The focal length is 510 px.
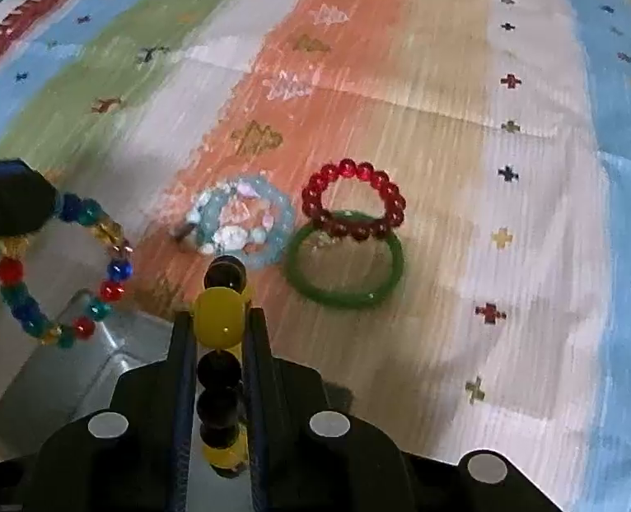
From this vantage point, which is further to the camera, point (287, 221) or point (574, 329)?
point (287, 221)

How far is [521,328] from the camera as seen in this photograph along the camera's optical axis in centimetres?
29.3

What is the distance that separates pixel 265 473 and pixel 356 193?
11.40 inches

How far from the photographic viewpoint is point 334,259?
32.4cm

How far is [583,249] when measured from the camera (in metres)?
0.322

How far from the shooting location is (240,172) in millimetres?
362

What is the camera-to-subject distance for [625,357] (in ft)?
0.921

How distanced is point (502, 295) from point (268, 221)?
16.2cm

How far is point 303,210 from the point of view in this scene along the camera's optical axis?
13.50 inches

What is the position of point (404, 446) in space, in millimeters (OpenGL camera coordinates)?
(49, -100, -253)

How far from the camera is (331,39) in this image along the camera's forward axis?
0.458 meters

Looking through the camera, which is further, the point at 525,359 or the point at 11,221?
the point at 525,359

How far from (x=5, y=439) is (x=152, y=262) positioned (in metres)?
0.157

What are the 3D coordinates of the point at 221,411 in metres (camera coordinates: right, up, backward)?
(-0.021, -0.037, -0.114)

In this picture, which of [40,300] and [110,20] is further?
[110,20]

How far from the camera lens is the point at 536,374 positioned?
0.274 metres

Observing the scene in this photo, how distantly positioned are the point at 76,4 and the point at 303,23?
0.294 m

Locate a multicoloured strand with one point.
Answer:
[64,276]
